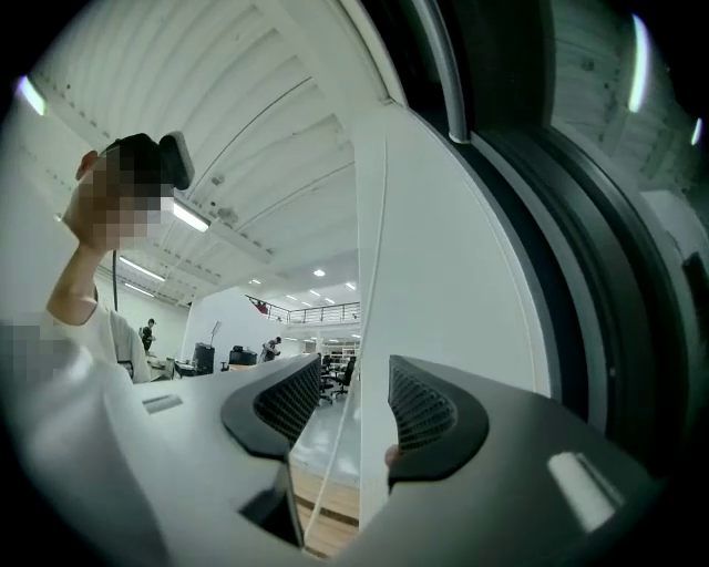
**Question:** Which is the far one, the surface at <349, 228> or the surface at <492, 294>?
**Answer:** surface at <349, 228>

**Question:** Compute the norm of the vector from the surface at <349, 228> to the surface at <219, 302>. Measure in m.
**Answer:** 3.96

**Question:** how about the surface at <252, 337>, is it farther than 2m from the camera
(Y/N)
**Answer:** Y

**Question:** Which object has the greater depth, the surface at <240, 206> or the surface at <376, 393>?
**Answer:** surface at <240, 206>

**Question:** Tell me the distance from the viewpoint to the surface at <225, 186>. Measure in m.
**Answer:** 1.25

**Question:** How far away from the viewer does the surface at <219, 302> sit? Measure in m.
**Answer:** 3.57

